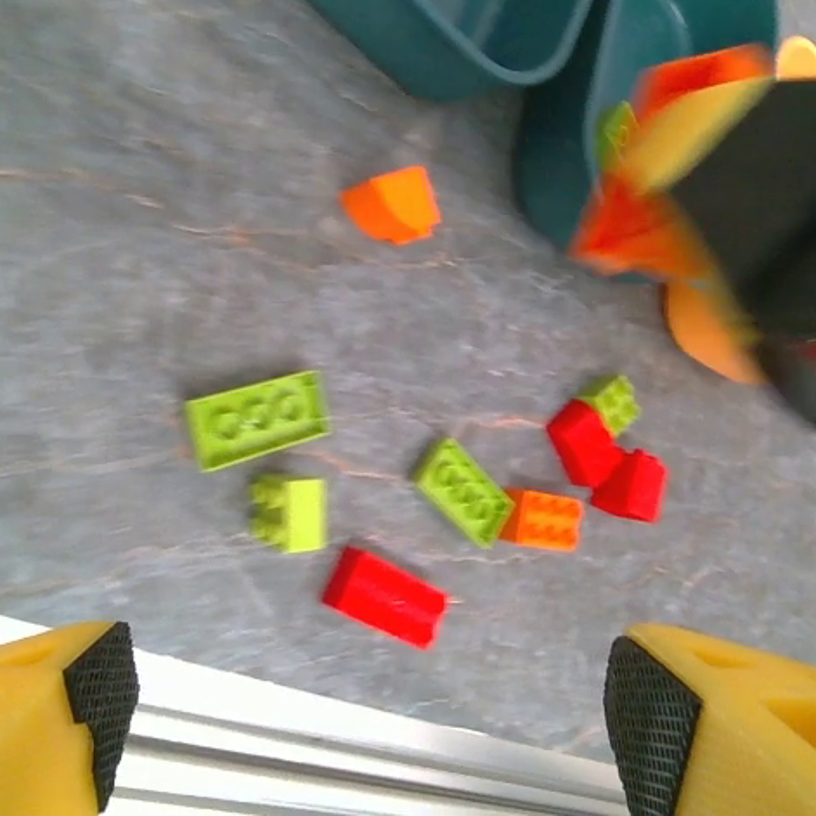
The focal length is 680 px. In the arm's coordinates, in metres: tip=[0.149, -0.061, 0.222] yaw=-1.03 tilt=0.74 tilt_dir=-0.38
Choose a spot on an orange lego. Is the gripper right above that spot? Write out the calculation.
Orange lego: pixel (392, 205)
Spot straight below the gripper: (55, 481)
Gap right in the picture ≈ 0.146 m
Gap up in the picture ≈ 0.121 m
Picture right, in the arm's axes = (cos(yaw), sin(yaw)) = (cos(-1.03), sin(-1.03)) = (0.515, -0.857)
Picture up, in the arm's axes = (-sin(yaw), cos(yaw)) = (0.857, 0.515)
Move = gap right · picture right + gap up · picture up = 0.146 · (0.515, -0.857) + 0.121 · (0.857, 0.515) = (0.179, -0.063) m
Target = tip + move = (0.149, -0.061) + (0.179, -0.063) = (0.328, -0.124) m
Length of the move = √(0.179² + (-0.063)²) = 0.190 m
Lined up (within 0.02 m)? 0.190 ≥ 0.02, so no
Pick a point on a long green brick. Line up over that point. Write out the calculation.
Long green brick: pixel (253, 421)
Spot straight below the gripper: (55, 481)
Gap right in the picture ≈ 0.085 m
Gap up in the picture ≈ 0.020 m
Picture right, in the arm's axes = (cos(yaw), sin(yaw)) = (cos(-1.03), sin(-1.03)) = (0.515, -0.857)
Picture up, in the arm's axes = (-sin(yaw), cos(yaw)) = (0.857, 0.515)
Move = gap right · picture right + gap up · picture up = 0.085 · (0.515, -0.857) + 0.020 · (0.857, 0.515) = (0.061, -0.063) m
Target = tip + move = (0.149, -0.061) + (0.061, -0.063) = (0.210, -0.124) m
Length of the move = √(0.061² + (-0.063)²) = 0.088 m
Already lined up (within 0.02 m)? 0.088 ≥ 0.02, so no
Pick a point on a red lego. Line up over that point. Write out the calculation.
Red lego: pixel (368, 589)
Spot straight below the gripper: (55, 481)
Gap right in the picture ≈ 0.138 m
Gap up in the picture ≈ -0.065 m
Picture right, in the arm's axes = (cos(yaw), sin(yaw)) = (cos(-1.03), sin(-1.03)) = (0.515, -0.857)
Picture up, in the arm's axes = (-sin(yaw), cos(yaw)) = (0.857, 0.515)
Move = gap right · picture right + gap up · picture up = 0.138 · (0.515, -0.857) + (-0.065) · (0.857, 0.515) = (0.015, -0.152) m
Target = tip + move = (0.149, -0.061) + (0.015, -0.152) = (0.164, -0.213) m
Length of the move = √(0.015² + (-0.152)²) = 0.153 m
Already lined up (within 0.02 m)? 0.153 ≥ 0.02, so no
